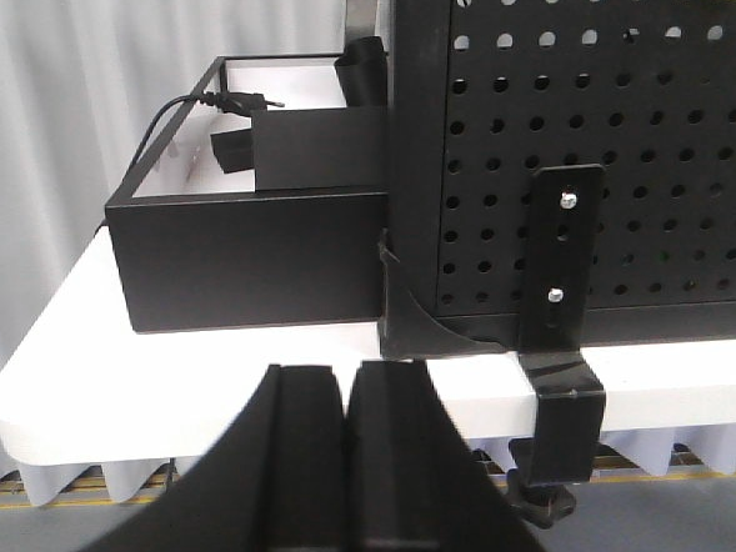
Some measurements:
Q1. Point (50, 133) is how far from the camera?
A1. About 0.945m.

Q2. Point (196, 493) is how far from the camera?
A2. About 0.074m.

Q3. Point (676, 410) is how far from the camera?
A3. About 0.291m.

Q4. Point (268, 379) is how far from the camera?
A4. About 0.104m.

